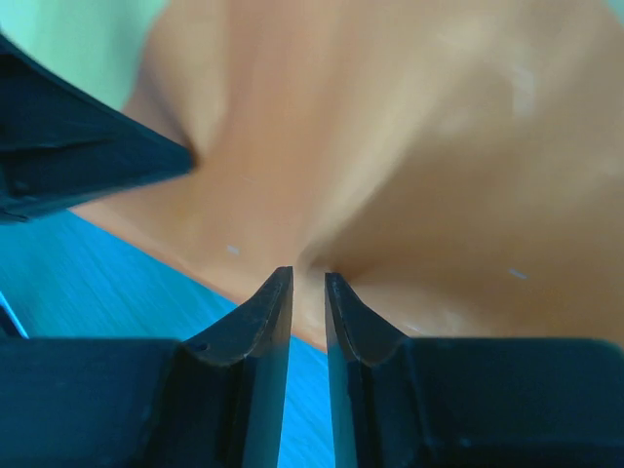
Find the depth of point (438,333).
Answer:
approximately 14.9 cm
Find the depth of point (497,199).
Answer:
approximately 12.9 cm
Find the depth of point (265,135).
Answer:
approximately 17.5 cm
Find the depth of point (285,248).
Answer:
approximately 18.1 cm
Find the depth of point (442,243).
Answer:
approximately 14.1 cm
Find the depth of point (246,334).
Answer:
approximately 8.3 cm
